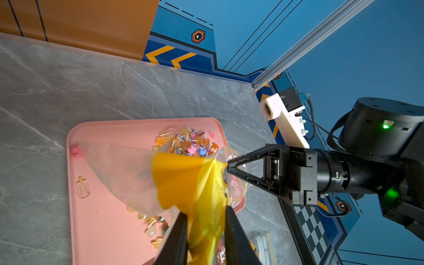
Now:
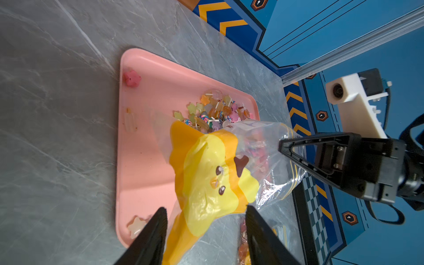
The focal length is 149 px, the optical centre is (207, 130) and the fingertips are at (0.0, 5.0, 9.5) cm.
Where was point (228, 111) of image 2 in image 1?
[186, 144]
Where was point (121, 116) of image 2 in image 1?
[71, 187]
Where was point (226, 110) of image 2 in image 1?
[185, 144]
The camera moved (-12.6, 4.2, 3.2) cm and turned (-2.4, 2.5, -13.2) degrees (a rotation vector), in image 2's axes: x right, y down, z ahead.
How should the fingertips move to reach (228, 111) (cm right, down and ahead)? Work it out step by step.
Same point in image 1: (186, 144)
Lens distortion: small
Corrected for the turn = (186, 144) rotated by (2.4, -2.5, 13.2) degrees = (177, 132)
Parallax in x = 177 - 228 = -51 px
Pixels from centre = 177 - 207 = -30 px
Depth = (focal length · move right - pixels from centre · move ahead) / parallax = (149 · (-12.6) - (-30) · 3.2) / (-51) = (-1877.4 - (-96)) / (-51) = -1781.4 / (-51) = 34.9 cm
Right of the camera ≈ 4.9 cm
Down from the camera ≈ -4.1 cm
From the fingertips = (right, down, depth) - fingertips = (4.9, -4.1, 34.9) - (0.0, 5.0, 9.5) = (4.9, -9.1, 25.4) cm
Would closing now pinch that exact spot? no
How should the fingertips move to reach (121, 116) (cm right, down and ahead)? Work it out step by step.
Same point in image 1: (71, 187)
Lens distortion: small
Corrected for the turn = (71, 187) rotated by (2.4, -2.5, 13.2) degrees = (51, 148)
Parallax in x = 51 - 121 = -70 px
Pixels from centre = 51 - 207 = -156 px
Depth = (focal length · move right - pixels from centre · move ahead) / parallax = (149 · (-12.6) - (-156) · 3.2) / (-70) = (-1877.4 - (-499.2)) / (-70) = -1378.2 / (-70) = 19.7 cm
Right of the camera ≈ -11.4 cm
Down from the camera ≈ -1.7 cm
From the fingertips = (right, down, depth) - fingertips = (-11.4, -1.7, 19.7) - (0.0, 5.0, 9.5) = (-11.4, -6.7, 10.2) cm
Would closing now pinch that exact spot? no
